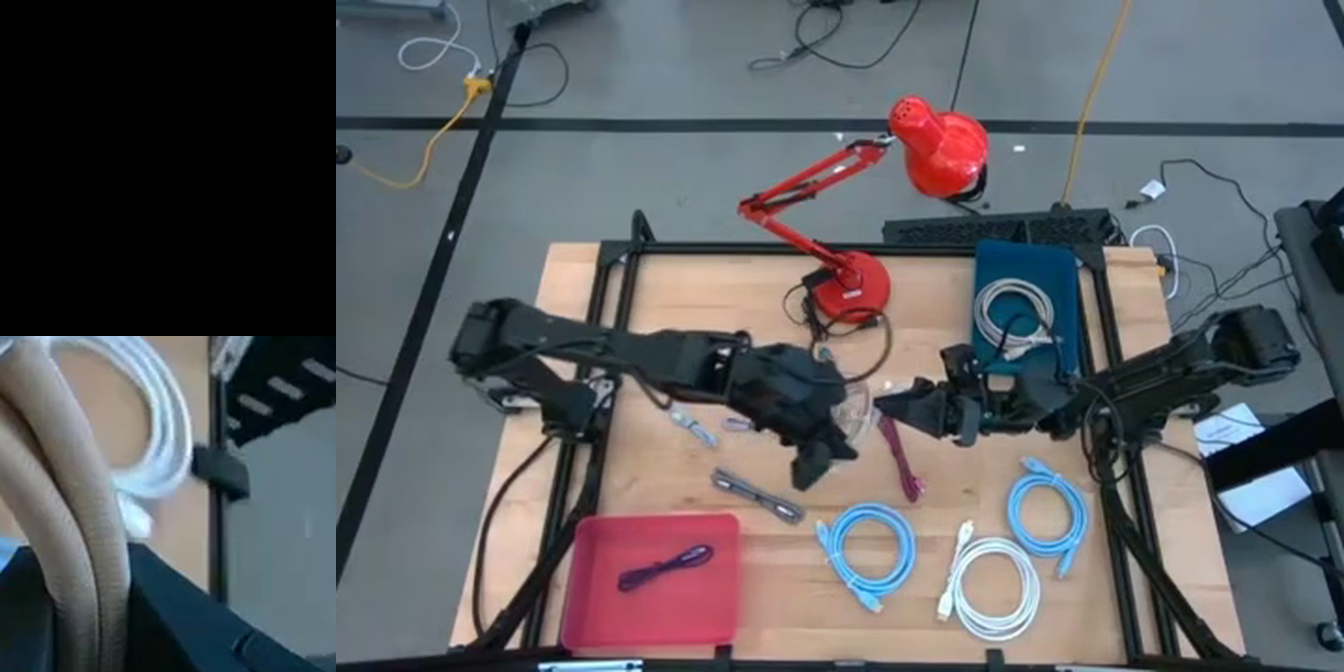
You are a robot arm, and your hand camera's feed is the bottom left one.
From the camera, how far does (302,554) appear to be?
2.15 meters

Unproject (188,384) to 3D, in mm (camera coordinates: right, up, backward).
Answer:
(15, 98, -547)

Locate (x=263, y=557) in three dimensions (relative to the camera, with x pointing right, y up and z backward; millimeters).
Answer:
(262, -149, -2029)

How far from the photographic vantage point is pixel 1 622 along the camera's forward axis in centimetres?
7.6

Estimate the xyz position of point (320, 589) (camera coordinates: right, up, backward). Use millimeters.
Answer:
(441, -253, -2161)

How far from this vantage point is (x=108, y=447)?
46.4 cm

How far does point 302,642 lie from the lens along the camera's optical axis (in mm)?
2037

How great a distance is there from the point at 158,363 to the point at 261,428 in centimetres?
34.6

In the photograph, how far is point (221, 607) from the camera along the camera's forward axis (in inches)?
3.39

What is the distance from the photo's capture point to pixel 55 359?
45.8 cm

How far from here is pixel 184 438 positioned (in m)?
0.50

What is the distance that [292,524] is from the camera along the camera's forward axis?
2166 millimetres

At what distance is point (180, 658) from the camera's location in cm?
7.2
